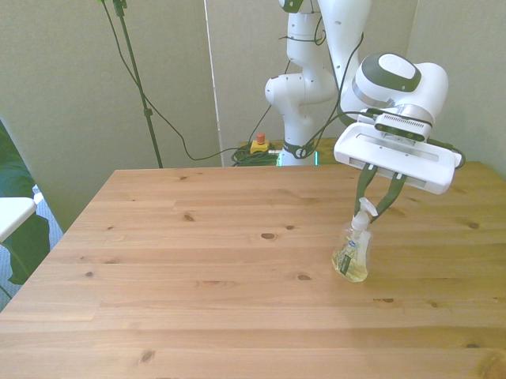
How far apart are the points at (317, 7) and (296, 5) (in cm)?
6.2
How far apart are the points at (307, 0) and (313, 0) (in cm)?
1.4
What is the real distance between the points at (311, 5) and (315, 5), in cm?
1.2
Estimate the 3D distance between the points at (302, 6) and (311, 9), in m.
0.03
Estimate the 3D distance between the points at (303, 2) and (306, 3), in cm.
0.9
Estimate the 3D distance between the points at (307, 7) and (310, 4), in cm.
1.2
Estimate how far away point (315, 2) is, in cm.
80.3
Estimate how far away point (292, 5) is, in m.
0.81
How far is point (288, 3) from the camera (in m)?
0.80
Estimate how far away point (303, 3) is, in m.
0.80
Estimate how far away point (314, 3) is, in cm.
80.5
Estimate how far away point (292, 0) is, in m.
0.79
